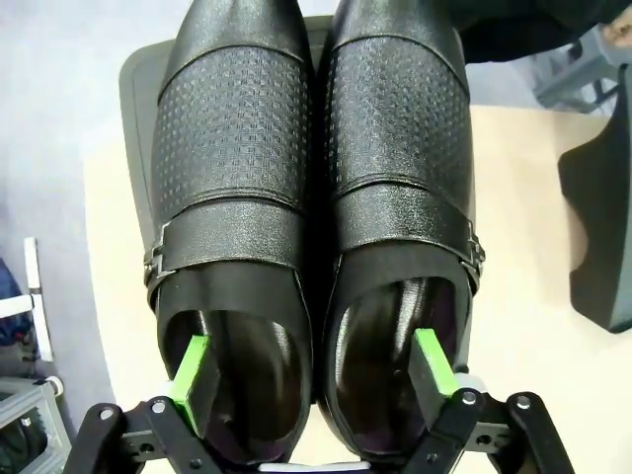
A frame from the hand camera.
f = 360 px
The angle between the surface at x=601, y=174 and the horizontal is 89°.
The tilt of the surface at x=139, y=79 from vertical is 80°.
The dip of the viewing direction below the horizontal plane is 87°.
